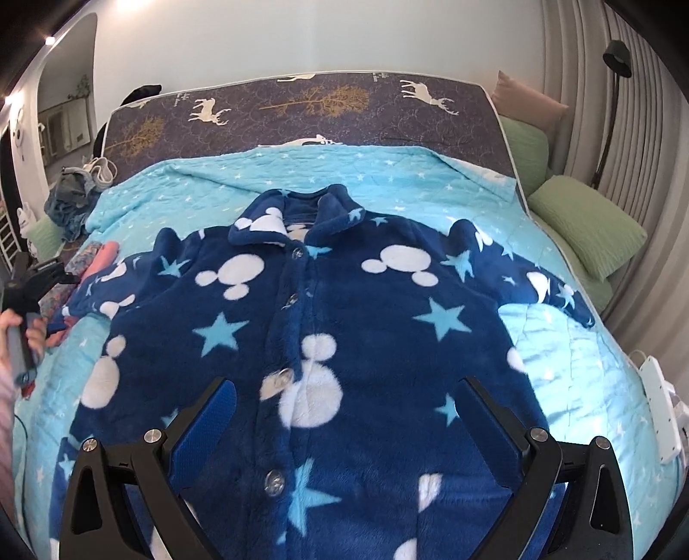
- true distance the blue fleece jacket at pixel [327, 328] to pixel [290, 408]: 0.083m.
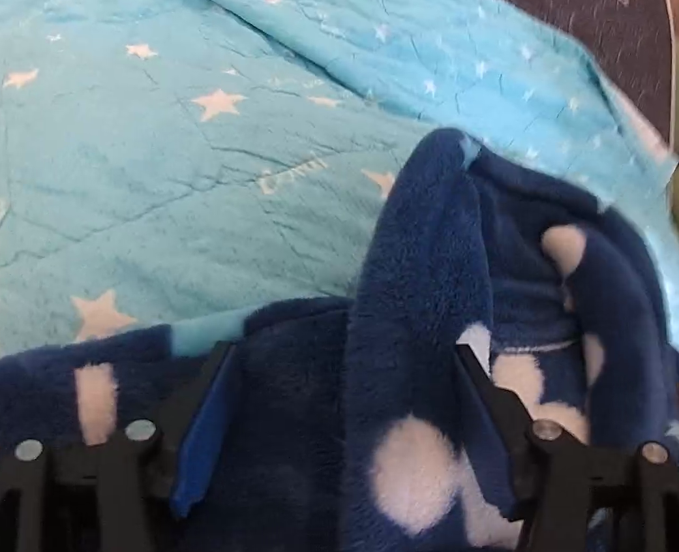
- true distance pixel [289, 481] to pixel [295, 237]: 0.096m.
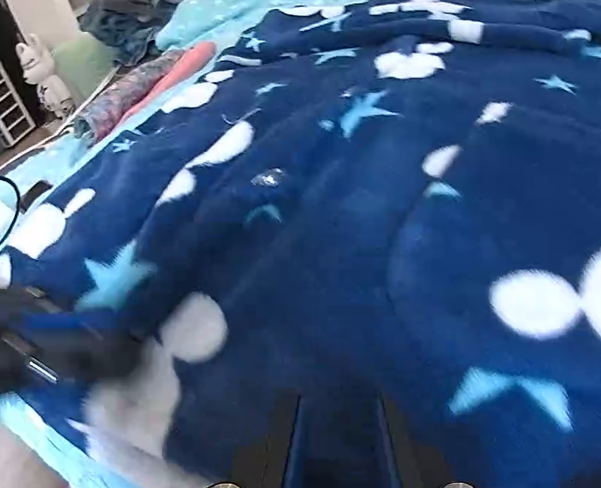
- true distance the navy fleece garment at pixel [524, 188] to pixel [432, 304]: 0.066m.
